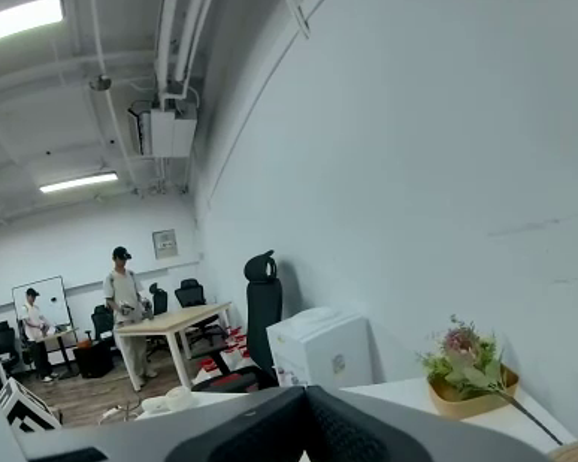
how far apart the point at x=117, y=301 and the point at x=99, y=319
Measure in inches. 66.7 inches.
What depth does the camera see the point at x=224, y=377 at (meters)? 1.185 meters.
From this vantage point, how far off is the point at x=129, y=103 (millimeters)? 2286 millimeters.
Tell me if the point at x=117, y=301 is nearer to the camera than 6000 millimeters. Yes.
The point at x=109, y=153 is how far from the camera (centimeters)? 319.8 centimeters.
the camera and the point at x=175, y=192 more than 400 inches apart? No.
